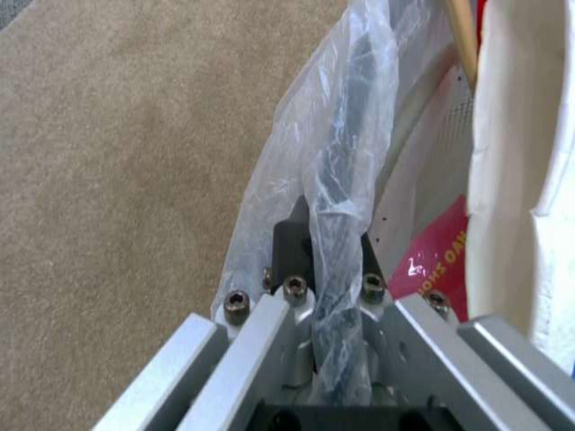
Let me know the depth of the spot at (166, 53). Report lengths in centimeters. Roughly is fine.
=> approx. 44 centimeters
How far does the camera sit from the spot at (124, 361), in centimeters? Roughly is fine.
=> approx. 32 centimeters
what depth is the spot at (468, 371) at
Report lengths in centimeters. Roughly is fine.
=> approx. 7 centimeters
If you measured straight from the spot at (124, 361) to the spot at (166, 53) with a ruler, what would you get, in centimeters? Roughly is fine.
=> approx. 33 centimeters
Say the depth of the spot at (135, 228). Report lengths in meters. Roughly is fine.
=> approx. 0.36 meters
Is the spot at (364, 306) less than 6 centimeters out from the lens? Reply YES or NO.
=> NO
